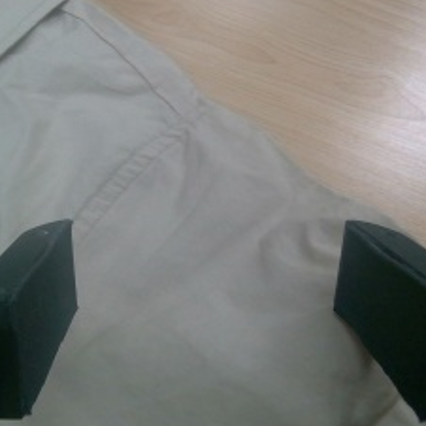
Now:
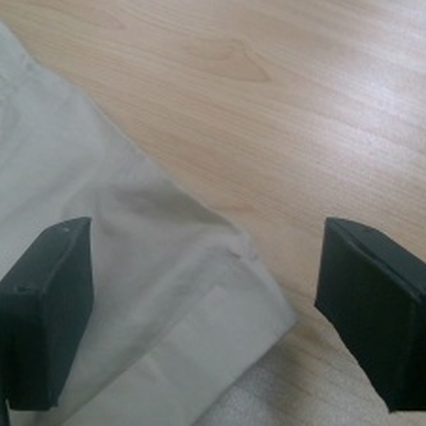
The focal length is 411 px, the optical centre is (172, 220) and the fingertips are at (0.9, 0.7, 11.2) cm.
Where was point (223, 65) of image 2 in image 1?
[377, 102]
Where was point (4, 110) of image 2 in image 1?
[184, 144]
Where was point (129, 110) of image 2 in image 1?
[297, 146]
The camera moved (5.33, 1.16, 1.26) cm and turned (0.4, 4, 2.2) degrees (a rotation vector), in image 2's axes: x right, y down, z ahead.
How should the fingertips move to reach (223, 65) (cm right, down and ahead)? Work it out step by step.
In image 1: (377, 102)
Lens distortion: small
Without the rotation = (377, 102) rotated by (-0.4, -4, -2.2) degrees = (338, 102)
Parallax in x = 338 − 223 = 115 px
Pixels from centre = 338 − 172 = 166 px
Depth = (focal length × move right − pixels from centre × move ahead) ÷ parallax = (411 × 5.33 − 166 × 1.26) ÷ 115 = (2190.63 − 209.16) ÷ 115 = 1981.47 ÷ 115 = 17.2 cm
Right of the camera = (x − centre x) × depth ÷ focal length = (223 − 172) × 17.2 ÷ 411 = 2.1 cm
Down from the camera = (y − centre y) × depth ÷ focal length = (65 − 220) × 17.2 ÷ 411 = -6.5 cm
From the fingertips = (right, down, depth) − fingertips = (2.1, -6.5, 17.2) − (0.9, 0.7, 11.2) = (1.2, -7.2, 6.0) cm
Between the fingers? no
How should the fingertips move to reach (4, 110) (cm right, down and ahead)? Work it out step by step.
In image 1: (184, 144)
Lens distortion: small
Without the rotation = (184, 144) rotated by (-0.4, -4, -2.2) degrees = (152, 147)
Parallax in x = 152 − 4 = 148 px
Pixels from centre = 152 − 172 = -20 px
Depth = (focal length × move right − pixels from centre × move ahead) ÷ parallax = (411 × 5.33 − (-20) × 1.26) ÷ 148 = (2190.63 − (-25.2)) ÷ 148 = 2215.83 ÷ 148 = 15.0 cm
Right of the camera = (x − centre x) × depth ÷ focal length = (4 − 172) × 15.0 ÷ 411 = -6.1 cm
Down from the camera = (y − centre y) × depth ÷ focal length = (110 − 220) × 15.0 ÷ 411 = -4.0 cm
From the fingertips = (right, down, depth) − fingertips = (-6.1, -4.0, 15.0) − (0.9, 0.7, 11.2) = (-7.0, -4.7, 3.8) cm
Between the fingers? no
